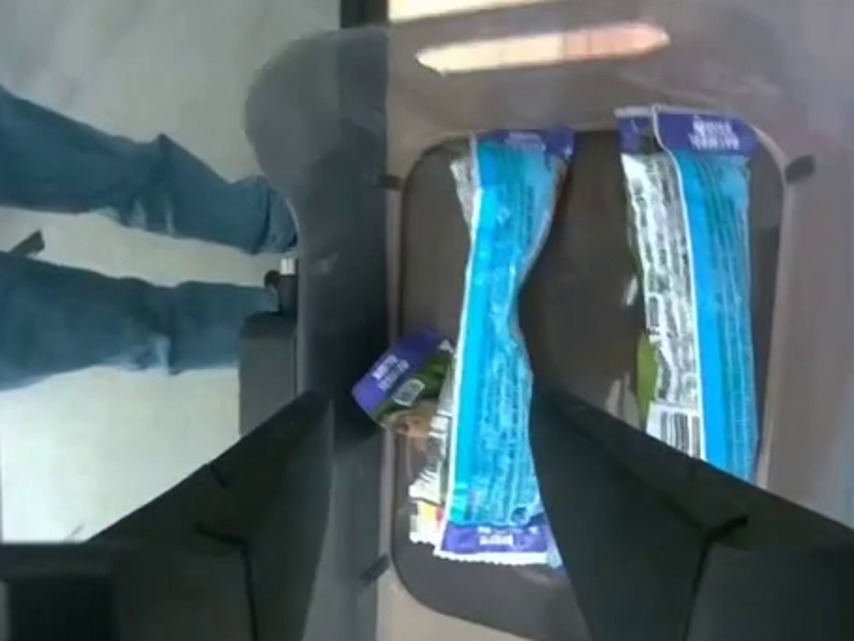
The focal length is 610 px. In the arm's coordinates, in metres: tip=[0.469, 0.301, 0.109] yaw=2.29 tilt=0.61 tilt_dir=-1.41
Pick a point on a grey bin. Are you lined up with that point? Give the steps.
Grey bin: pixel (839, 261)
Going straight down, the gripper lands at: (577, 355)
Offset right in the image ≈ 0.069 m
Offset up in the image ≈ 0.029 m
Image right, in the arm's axes = (cos(yaw), sin(yaw)) = (cos(2.29), sin(2.29)) = (-0.659, 0.752)
Image up, in the arm's axes = (-sin(yaw), cos(yaw)) = (-0.752, -0.659)
Move = offset right × image right + offset up × image up = 0.069 × (-0.659, 0.752) + 0.029 × (-0.752, -0.659) = (-0.067, 0.033) m
New position = tip + move = (0.469, 0.301) + (-0.067, 0.033) = (0.402, 0.334) m
Length of the move = √((-0.067)² + 0.033²) = 0.075 m
Lined up (within 0.02 m)? 0.075 ≥ 0.02, so no
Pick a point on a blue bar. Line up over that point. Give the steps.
Blue bar: pixel (502, 298)
Going straight down, the gripper lands at: (577, 355)
Offset right in the image ≈ -0.011 m
Offset up in the image ≈ 0.019 m
Image right, in the arm's axes = (cos(yaw), sin(yaw)) = (cos(2.29), sin(2.29)) = (-0.659, 0.752)
Image up, in the arm's axes = (-sin(yaw), cos(yaw)) = (-0.752, -0.659)
Move = offset right × image right + offset up × image up = -0.011 × (-0.659, 0.752) + 0.019 × (-0.752, -0.659) = (-0.007, -0.021) m
New position = tip + move = (0.469, 0.301) + (-0.007, -0.021) = (0.462, 0.280) m
Length of the move = √((-0.007)² + (-0.021)²) = 0.022 m
Already lined up (within 0.02 m)? 0.022 ≥ 0.02, so no
